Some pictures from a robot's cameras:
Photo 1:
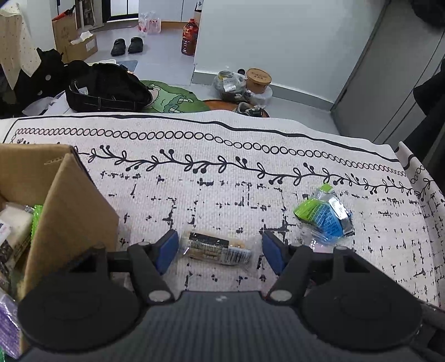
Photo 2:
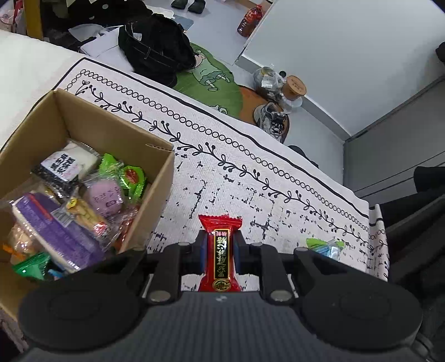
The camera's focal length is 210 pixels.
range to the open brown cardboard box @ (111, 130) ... 17.1 centimeters
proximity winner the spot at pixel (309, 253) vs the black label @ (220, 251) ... the spot at pixel (309, 253)
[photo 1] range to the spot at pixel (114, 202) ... 16.8 centimeters
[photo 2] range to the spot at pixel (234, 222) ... 14.4 centimeters
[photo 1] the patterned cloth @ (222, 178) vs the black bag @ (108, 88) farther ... the black bag
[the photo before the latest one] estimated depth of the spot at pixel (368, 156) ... 23.8 centimeters
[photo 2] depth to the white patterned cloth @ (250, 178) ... 28.6 centimeters
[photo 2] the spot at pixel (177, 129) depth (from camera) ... 28.1 centimeters
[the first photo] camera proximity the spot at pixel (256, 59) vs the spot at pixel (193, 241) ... the spot at pixel (193, 241)
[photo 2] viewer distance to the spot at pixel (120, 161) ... 19.8 centimeters
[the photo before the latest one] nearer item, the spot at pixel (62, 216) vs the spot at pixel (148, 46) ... the spot at pixel (62, 216)
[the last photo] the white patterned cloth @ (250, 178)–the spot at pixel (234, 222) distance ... 15.0 centimeters
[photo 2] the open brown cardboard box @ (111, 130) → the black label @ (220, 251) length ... 14.5 centimeters
